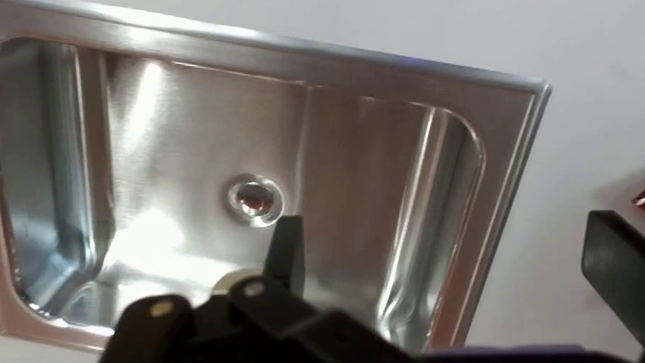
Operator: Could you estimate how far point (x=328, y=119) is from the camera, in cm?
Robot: 51.0
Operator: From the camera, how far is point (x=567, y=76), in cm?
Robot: 37.6
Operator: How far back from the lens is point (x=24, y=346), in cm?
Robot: 59.1
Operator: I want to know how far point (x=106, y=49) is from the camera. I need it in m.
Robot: 0.419
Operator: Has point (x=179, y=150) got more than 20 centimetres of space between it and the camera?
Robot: yes
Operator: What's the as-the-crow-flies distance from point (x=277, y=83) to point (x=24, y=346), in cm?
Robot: 40.5
